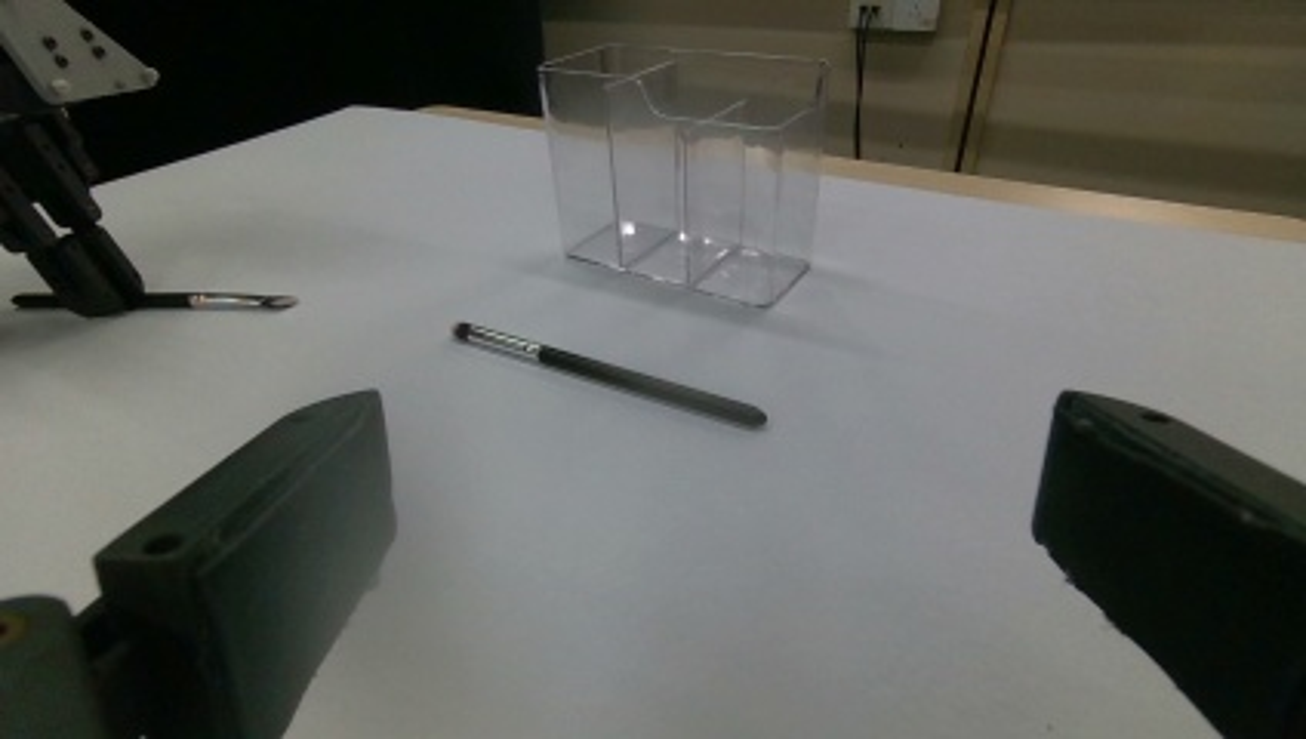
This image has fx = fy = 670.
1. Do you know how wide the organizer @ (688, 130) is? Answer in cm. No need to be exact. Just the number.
13
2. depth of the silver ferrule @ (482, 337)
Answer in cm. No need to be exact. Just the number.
31
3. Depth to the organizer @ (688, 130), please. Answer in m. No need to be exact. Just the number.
0.29
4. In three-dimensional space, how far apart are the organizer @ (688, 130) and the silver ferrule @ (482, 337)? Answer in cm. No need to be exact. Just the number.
13
